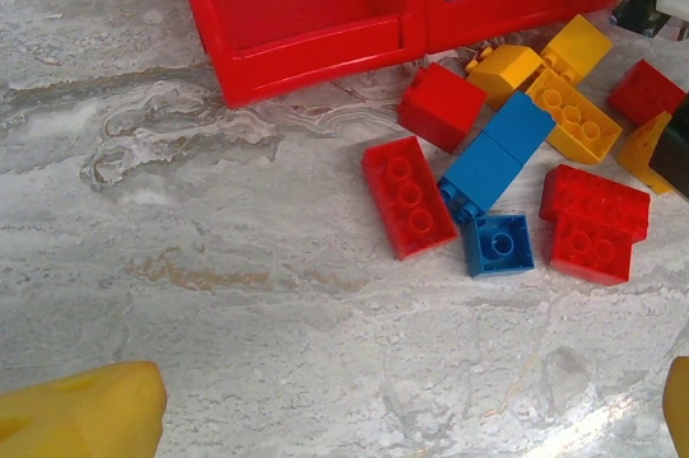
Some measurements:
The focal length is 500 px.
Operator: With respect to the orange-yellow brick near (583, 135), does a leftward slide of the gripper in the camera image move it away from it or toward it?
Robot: away from it
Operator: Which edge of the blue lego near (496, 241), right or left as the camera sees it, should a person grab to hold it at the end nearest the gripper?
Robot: left
